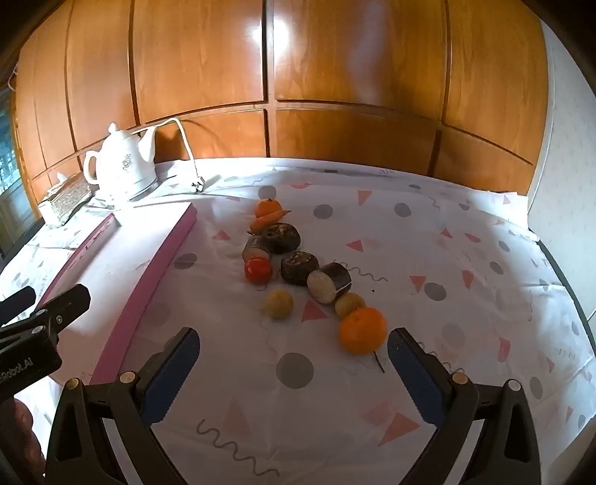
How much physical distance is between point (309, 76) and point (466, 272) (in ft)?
1.481

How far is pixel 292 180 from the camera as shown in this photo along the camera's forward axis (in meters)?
0.426

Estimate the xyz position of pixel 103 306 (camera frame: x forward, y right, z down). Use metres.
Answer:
(0.197, -0.222, 0.054)

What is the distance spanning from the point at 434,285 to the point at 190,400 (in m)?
0.278

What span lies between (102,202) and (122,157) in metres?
0.182

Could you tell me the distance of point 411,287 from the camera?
23.6 centimetres

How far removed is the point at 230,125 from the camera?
1.457ft

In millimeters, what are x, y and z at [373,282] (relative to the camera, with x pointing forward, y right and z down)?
(243, 89, 25)

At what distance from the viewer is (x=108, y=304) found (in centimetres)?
19.9

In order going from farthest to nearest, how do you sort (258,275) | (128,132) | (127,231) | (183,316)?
(128,132), (127,231), (258,275), (183,316)

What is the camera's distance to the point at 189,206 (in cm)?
30.5

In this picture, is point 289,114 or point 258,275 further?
point 289,114

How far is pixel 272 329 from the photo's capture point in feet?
0.646

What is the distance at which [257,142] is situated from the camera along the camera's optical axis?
1.533 ft

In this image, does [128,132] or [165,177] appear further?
[165,177]

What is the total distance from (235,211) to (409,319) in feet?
0.920

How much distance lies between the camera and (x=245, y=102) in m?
0.410

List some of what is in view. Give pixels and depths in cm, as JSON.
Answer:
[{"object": "red tomato", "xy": [257, 270], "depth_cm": 23.1}, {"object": "carrot", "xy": [269, 220], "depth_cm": 29.5}, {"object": "patterned cloth", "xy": [447, 261], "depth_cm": 26.9}]
